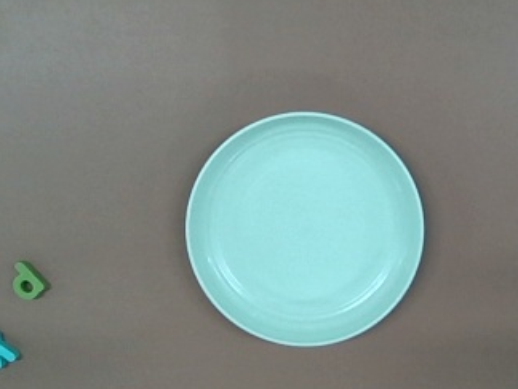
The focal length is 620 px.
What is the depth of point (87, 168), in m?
0.529
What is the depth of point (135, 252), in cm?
54.2
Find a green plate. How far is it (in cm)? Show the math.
Location: (306, 224)
Opposite edges: (186, 228), (422, 228)
Size in pixels = 422 - 186 = 236 px
Physical size ≈ 19.7 cm
Depth = focal length × physical size / size in pixels = 620 × 19.7 / 236 = 51.8 cm
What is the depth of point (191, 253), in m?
0.517
